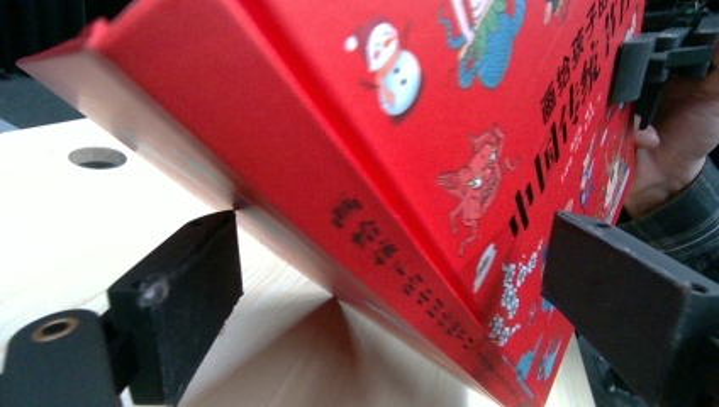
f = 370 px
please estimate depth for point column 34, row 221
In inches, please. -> 11
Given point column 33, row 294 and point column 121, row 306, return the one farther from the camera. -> point column 33, row 294
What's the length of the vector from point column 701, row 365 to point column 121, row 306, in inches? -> 4
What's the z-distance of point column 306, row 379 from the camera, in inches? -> 9
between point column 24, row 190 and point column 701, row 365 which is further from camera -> point column 24, row 190
